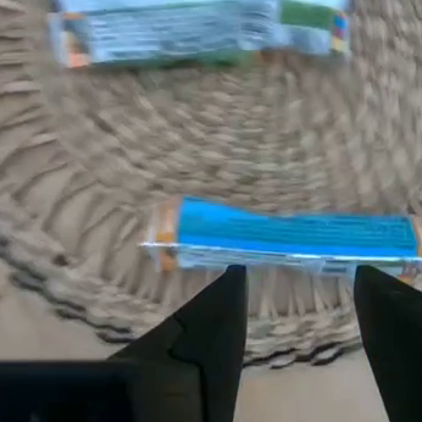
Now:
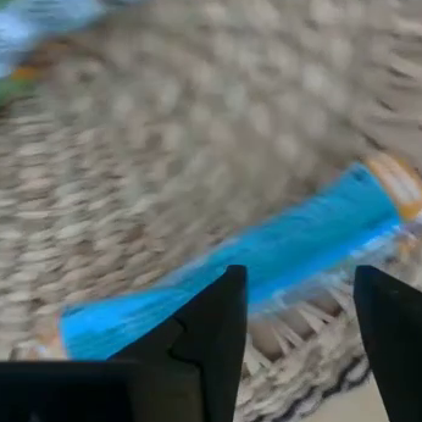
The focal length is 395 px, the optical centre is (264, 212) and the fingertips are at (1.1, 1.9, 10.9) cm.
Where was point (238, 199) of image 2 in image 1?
[319, 197]
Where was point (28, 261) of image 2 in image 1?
[172, 157]
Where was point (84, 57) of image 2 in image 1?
[289, 70]
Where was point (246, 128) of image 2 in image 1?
[349, 161]
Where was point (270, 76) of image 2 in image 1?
[379, 141]
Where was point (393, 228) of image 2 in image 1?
[411, 258]
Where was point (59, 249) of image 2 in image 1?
[197, 161]
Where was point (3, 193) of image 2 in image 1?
[189, 109]
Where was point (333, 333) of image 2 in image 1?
[328, 317]
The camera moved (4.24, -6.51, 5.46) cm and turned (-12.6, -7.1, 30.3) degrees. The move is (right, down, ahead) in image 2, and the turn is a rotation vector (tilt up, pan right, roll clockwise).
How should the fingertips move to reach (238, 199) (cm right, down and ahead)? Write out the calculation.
In image 1: (319, 197)
Lens distortion: small
Without the rotation = (319, 197) rotated by (12.6, 7.1, -30.3) degrees = (331, 69)
Disparity in y = 69 − 199 = -130 px
Pixels from centre = 69 − 212 = -143 px
Depth = (focal length × move down − pixels from centre × move ahead) / disparity = (395 × (-6.51) − (-143) × 5.46) / (-130) = (-2571.45 − (-780.78)) / (-130) = -1790.67 / (-130) = 13.8 cm
Right of the camera = (x − centre x) × depth / focal length = (238 − 264) × 13.8 / 395 = -0.9 cm
Down from the camera = (y − centre y) × depth / focal length = (199 − 212) × 13.8 / 395 = -0.5 cm
Offset = (right, down, depth) − fingertips = (-0.9, -0.5, 13.8) − (1.1, 1.9, 10.9) = (-2.0, -2.4, 2.9) cm
Between the fingers? no
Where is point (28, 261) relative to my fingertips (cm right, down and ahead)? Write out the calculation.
In image 1: (172, 157)
Lens distortion: small
Without the rotation = (172, 157) rotated by (12.6, 7.1, -30.3) degrees = (180, 114)
Disparity in x = 180 − 28 = 152 px
Pixels from centre = 180 − 264 = -84 px
Depth = (focal length × move right − pixels from centre × move ahead) / disparity = (395 × 4.24 − (-84) × 5.46) / 152 = (1674.8 − (-458.64)) / 152 = 2133.44 / 152 = 14.0 cm
Right of the camera = (x − centre x) × depth / focal length = (28 − 264) × 14.0 / 395 = -8.4 cm
Down from the camera = (y − centre y) × depth / focal length = (261 − 212) × 14.0 / 395 = 1.7 cm
Offset = (right, down, depth) − fingertips = (-8.4, 1.7, 14.0) − (1.1, 1.9, 10.9) = (-9.5, -0.2, 3.1) cm
Between the fingers? no
